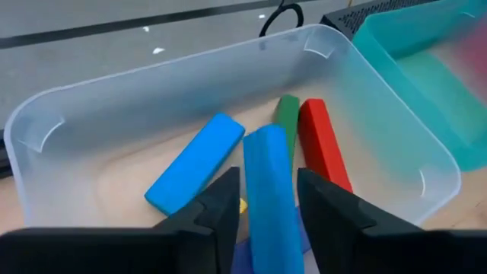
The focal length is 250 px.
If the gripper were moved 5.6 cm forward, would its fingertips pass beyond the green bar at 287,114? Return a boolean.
false
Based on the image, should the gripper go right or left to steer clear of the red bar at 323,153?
left
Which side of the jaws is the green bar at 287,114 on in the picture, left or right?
right
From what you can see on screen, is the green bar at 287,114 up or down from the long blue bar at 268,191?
up
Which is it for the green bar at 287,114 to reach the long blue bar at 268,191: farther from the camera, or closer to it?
closer
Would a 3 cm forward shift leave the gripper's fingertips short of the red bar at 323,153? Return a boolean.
true
